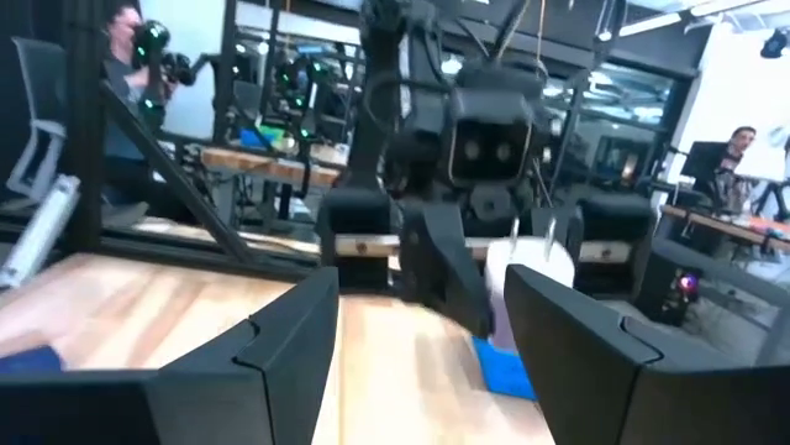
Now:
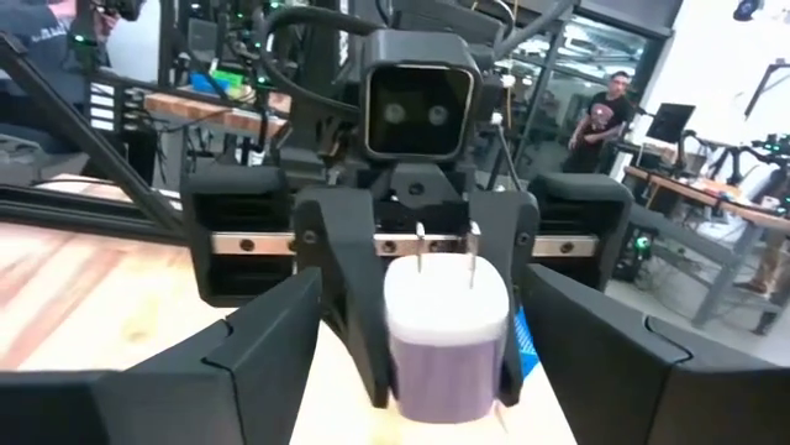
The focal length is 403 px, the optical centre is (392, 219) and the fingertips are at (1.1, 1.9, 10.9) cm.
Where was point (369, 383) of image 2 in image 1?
[475, 325]
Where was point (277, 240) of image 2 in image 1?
[382, 245]
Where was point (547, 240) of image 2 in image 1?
[590, 247]
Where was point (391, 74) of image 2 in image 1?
[469, 123]
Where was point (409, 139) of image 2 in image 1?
[482, 169]
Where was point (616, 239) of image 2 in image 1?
[645, 247]
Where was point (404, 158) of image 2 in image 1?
[479, 183]
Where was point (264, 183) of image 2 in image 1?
[375, 201]
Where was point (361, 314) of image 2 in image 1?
[462, 284]
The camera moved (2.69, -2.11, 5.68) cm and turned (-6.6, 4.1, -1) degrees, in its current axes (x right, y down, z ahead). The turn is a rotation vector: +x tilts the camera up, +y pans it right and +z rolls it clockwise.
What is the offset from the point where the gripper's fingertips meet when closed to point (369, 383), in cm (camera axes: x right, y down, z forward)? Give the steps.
In image 1: (475, 325)
Lens distortion: small
Without the rotation = (475, 325) rotated by (6.6, -4.1, 1) degrees = (442, 277)
Parallax in y = 277 - 383 = -106 px
Pixels from centre = 277 - 219 = 58 px
Depth = (focal length * move down - pixels from centre * move ahead) / parallax = (403 * (-2.11) - 58 * 5.68) / (-106) = (-850.33 - 329.44) / (-106) = -1179.77 / (-106) = 11.1 cm
Right of the camera = (x - centre x) * depth / focal length = (369 - 392) * 11.1 / 403 = -0.6 cm
Down from the camera = (y - centre y) * depth / focal length = (383 - 219) * 11.1 / 403 = 4.5 cm
From the fingertips = (right, down, depth) - fingertips = (-0.6, 4.5, 11.1) - (1.1, 1.9, 10.9) = (-1.7, 2.6, 0.2) cm
Between the fingers? no
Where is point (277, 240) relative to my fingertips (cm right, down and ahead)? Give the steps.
In image 1: (382, 245)
Lens distortion: small
Without the rotation = (382, 245) rotated by (6.6, -4.1, 1) degrees = (353, 198)
Parallax in x = 353 - 277 = 76 px
Pixels from centre = 353 - 392 = -39 px
Depth = (focal length * move right - pixels from centre * move ahead) / parallax = (403 * 2.69 - (-39) * 5.68) / 76 = (1084.07 - (-221.52)) / 76 = 1305.59 / 76 = 17.2 cm
Right of the camera = (x - centre x) * depth / focal length = (277 - 392) * 17.2 / 403 = -4.9 cm
Down from the camera = (y - centre y) * depth / focal length = (240 - 219) * 17.2 / 403 = 0.9 cm
From the fingertips = (right, down, depth) - fingertips = (-4.9, 0.9, 17.2) - (1.1, 1.9, 10.9) = (-6.0, -1.0, 6.3) cm
Between the fingers? no
